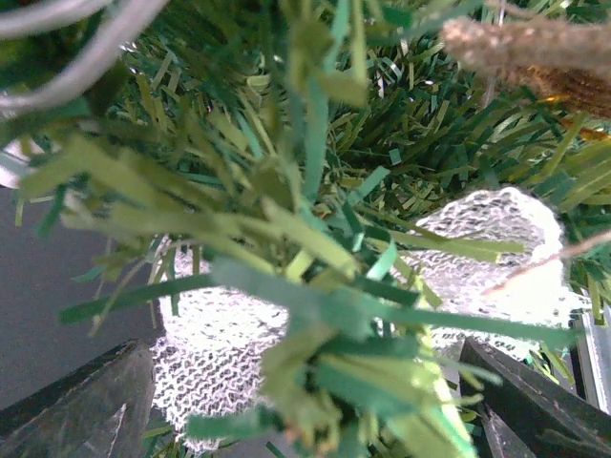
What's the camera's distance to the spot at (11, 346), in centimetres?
The camera is separated from the spot at (11, 346) by 28.6cm.

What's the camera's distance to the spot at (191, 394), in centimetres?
The camera is separated from the spot at (191, 394) by 9.9cm.

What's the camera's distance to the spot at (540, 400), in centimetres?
The camera is separated from the spot at (540, 400) by 6.4cm.

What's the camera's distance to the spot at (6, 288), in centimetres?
The camera is separated from the spot at (6, 288) by 30.2cm.

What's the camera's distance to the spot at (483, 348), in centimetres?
The camera is separated from the spot at (483, 348) by 8.5cm.

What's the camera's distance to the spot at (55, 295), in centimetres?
The camera is separated from the spot at (55, 295) by 30.5cm.

